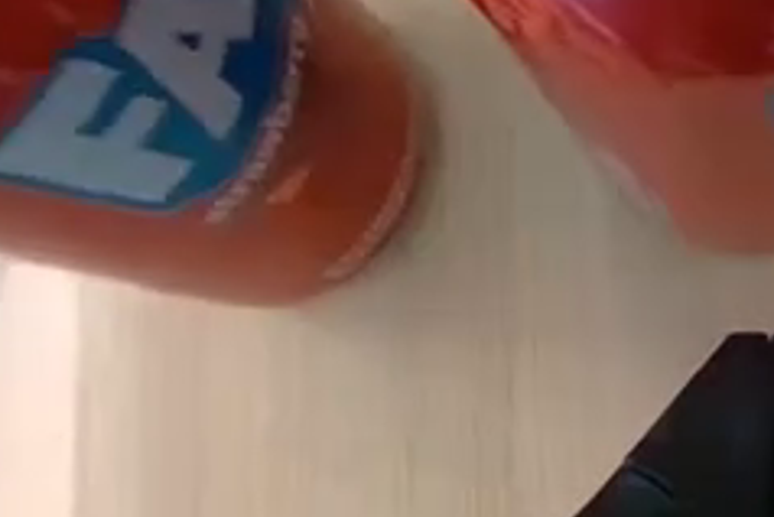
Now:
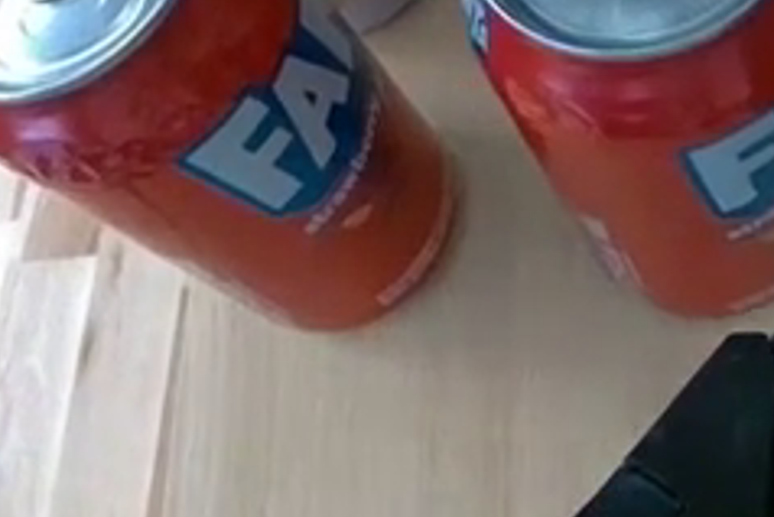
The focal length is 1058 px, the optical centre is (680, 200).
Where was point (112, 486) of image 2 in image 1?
[46, 410]
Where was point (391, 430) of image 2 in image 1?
[357, 434]
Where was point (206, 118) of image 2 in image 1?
[7, 97]
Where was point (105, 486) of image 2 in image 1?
[39, 410]
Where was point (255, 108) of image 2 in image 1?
[91, 74]
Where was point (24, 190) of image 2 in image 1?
out of view
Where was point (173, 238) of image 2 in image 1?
[6, 247]
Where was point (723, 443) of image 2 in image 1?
on the gripper
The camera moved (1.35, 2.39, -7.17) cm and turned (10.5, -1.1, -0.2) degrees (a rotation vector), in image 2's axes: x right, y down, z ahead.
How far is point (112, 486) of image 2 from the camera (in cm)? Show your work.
Match in image 1: (46, 410)
Lens distortion: small
Corrected for the turn = (46, 410) rotated by (-10.5, 1.1, 0.2) degrees = (38, 615)
Disparity in y = 615 - 486 = 129 px
Pixels from centre = 615 - 200 = 415 px
Depth = (focal length * move down - pixels from centre * move ahead) / disparity = (1058 * 2.39 - 415 * (-7.17)) / 129 = (2528.62 - (-2975.55)) / 129 = 5504.17 / 129 = 42.7 cm
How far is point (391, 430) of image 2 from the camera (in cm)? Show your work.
Match in image 1: (357, 434)
Lens distortion: small
Corrected for the turn = (357, 434) rotated by (-10.5, 1.1, 0.2) degrees = (359, 645)
Disparity in y = 645 - 430 = 215 px
Pixels from centre = 645 - 200 = 445 px
Depth = (focal length * move down - pixels from centre * move ahead) / disparity = (1058 * 2.39 - 445 * (-7.17)) / 215 = (2528.62 - (-3190.65)) / 215 = 5719.27 / 215 = 26.6 cm
